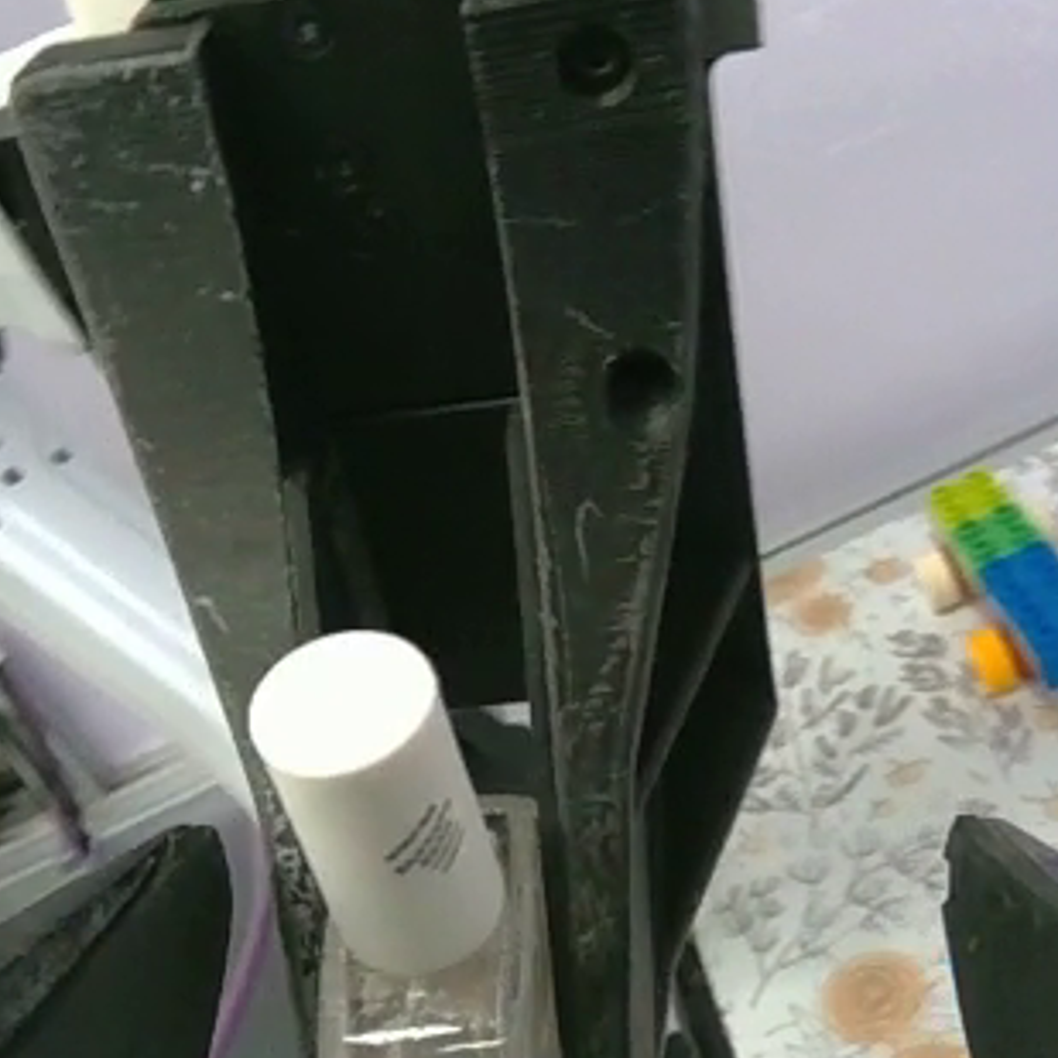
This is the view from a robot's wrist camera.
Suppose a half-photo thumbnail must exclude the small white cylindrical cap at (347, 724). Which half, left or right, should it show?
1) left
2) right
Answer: 2
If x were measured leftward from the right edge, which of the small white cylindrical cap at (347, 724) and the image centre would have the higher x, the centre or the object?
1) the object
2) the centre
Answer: 1
